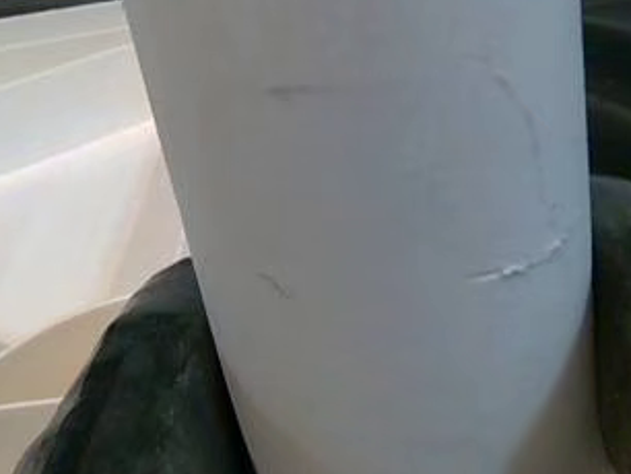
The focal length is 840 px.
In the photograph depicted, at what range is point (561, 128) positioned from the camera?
0.061m

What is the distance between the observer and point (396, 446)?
6.8 cm

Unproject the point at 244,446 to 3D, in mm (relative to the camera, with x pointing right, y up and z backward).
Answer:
(-6, -18, -77)

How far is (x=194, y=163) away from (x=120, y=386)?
1.8 cm

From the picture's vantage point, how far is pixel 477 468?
7.0cm

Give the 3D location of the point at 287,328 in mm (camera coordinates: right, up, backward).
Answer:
(-2, -7, -65)

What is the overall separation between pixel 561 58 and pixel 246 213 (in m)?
0.025

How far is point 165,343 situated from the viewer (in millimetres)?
70

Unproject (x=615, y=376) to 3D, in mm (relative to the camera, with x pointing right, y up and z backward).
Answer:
(25, -11, -70)

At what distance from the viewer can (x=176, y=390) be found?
0.066 meters

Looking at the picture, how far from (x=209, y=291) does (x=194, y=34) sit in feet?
0.072

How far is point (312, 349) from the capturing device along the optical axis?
6.6 cm

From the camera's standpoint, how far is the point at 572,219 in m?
0.065

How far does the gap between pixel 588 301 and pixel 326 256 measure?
0.079 feet

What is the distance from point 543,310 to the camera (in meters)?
0.066

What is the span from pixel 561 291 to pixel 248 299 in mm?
25

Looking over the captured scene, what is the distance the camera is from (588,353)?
2.83 inches

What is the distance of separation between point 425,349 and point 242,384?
1.7 centimetres
